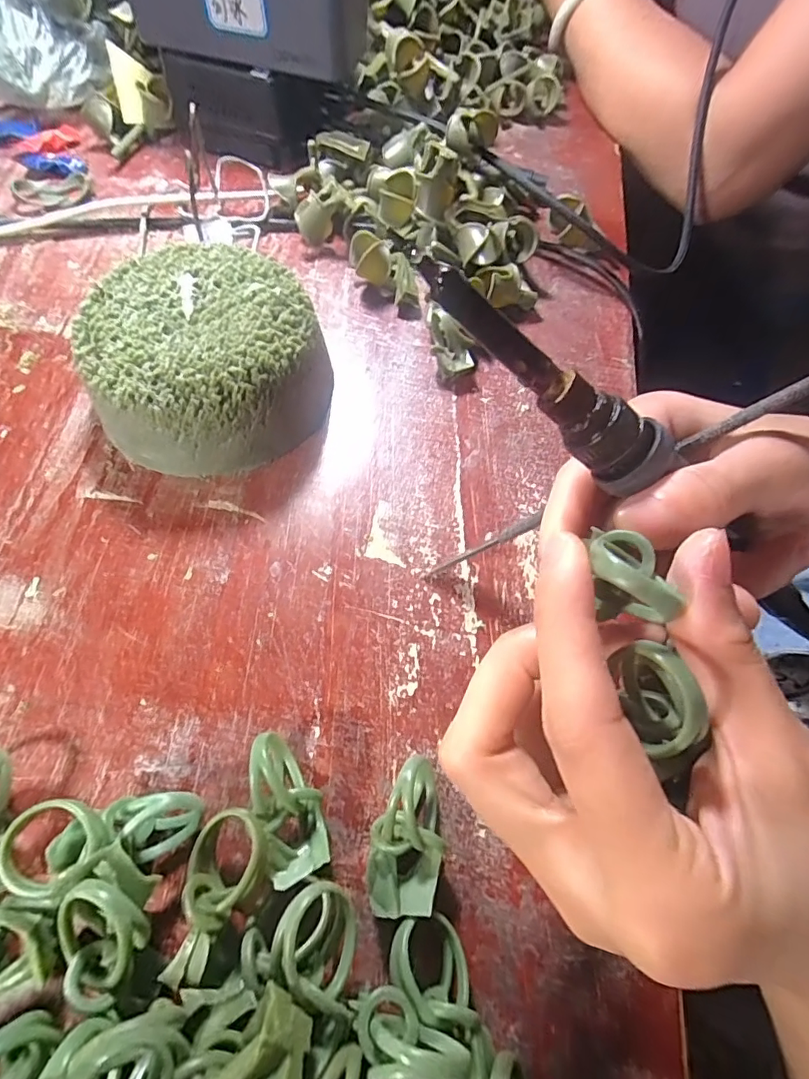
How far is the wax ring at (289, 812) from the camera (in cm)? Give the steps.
Edge pixels: (267, 731), (307, 878)
True span ≈ 5.1 cm
Span in the image = √((307 − 267)² + (878 − 731)²) = 152 px
Focal length ≈ 500 px
Distance from the camera = focal length × true span ÷ span in the image = 500 × 5.1 ÷ 152 = 16.8 cm
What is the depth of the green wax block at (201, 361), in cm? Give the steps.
Edge pixels: (74, 361), (331, 361)
True span ≈ 11.9 cm
Span in the image = 331 − 74 = 257 px
Distance from the camera = focal length × true span ÷ span in the image = 500 × 11.9 ÷ 257 = 23.2 cm
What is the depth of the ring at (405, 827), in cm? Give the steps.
Edge pixels: (409, 757), (409, 918)
True span ≈ 5.2 cm
Span in the image = 918 − 757 = 161 px
Distance from the camera = focal length × true span ÷ span in the image = 500 × 5.2 ÷ 161 = 16.1 cm
